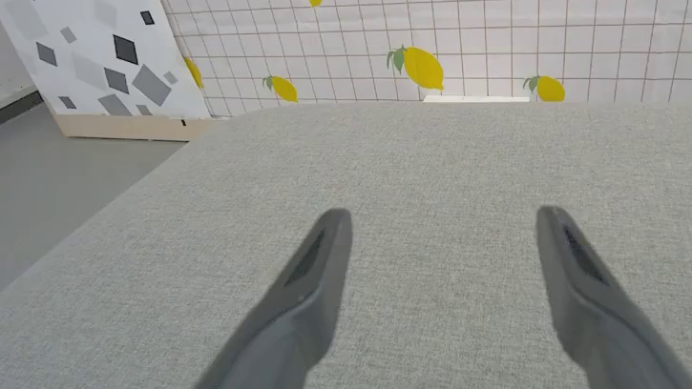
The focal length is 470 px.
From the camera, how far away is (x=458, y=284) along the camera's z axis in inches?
9.40

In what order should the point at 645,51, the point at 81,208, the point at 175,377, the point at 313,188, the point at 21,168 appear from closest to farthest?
the point at 175,377, the point at 313,188, the point at 645,51, the point at 81,208, the point at 21,168

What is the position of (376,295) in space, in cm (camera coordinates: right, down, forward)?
(1.6, 5.3, 24.8)

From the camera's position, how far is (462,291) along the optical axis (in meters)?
0.234

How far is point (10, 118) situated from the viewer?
1.875 meters

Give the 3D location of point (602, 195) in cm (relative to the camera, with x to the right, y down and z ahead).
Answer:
(15.7, 0.1, 26.5)

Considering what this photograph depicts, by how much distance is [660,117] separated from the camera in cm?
33.7

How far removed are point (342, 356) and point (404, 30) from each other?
0.818 m

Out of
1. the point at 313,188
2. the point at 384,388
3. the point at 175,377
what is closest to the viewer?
the point at 384,388

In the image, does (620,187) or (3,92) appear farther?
(3,92)

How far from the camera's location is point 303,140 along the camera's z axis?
0.422m

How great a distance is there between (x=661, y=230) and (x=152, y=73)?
1.272 m

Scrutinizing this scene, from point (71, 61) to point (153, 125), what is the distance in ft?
0.859

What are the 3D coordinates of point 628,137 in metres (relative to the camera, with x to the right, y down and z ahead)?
(0.209, -0.043, 0.317)

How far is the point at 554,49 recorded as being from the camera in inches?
32.47

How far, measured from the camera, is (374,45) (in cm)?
96.8

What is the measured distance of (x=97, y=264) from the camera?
337mm

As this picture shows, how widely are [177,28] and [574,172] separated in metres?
1.075

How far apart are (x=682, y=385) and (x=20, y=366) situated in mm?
315

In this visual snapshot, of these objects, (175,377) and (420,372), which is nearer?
(420,372)

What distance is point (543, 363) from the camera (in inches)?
7.51

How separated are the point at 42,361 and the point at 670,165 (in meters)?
0.389

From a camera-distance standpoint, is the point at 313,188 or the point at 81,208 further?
the point at 81,208
